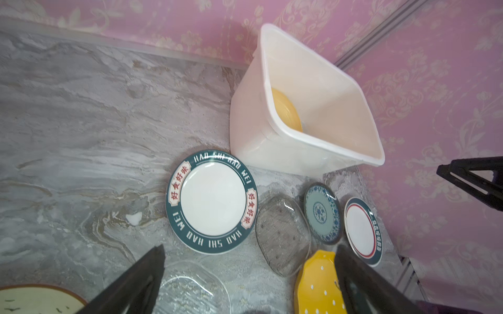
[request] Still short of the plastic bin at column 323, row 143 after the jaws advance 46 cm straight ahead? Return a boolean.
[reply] false
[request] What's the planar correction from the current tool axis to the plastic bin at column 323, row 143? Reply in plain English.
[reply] The gripper should go 12.1 cm right and 2.7 cm down.
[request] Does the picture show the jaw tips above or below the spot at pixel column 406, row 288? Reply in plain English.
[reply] The jaw tips appear above the spot at pixel column 406, row 288 in the picture.
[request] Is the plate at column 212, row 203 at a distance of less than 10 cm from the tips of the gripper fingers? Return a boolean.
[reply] false
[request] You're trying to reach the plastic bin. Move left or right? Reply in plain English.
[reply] Right, no doubt.
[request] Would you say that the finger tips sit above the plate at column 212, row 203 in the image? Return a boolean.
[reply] False.
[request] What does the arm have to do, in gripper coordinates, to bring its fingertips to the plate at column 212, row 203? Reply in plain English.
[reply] In the tool frame, the offset from the fingertips to the plate at column 212, row 203 is 7.2 cm left, 14.5 cm down and 20.1 cm forward.
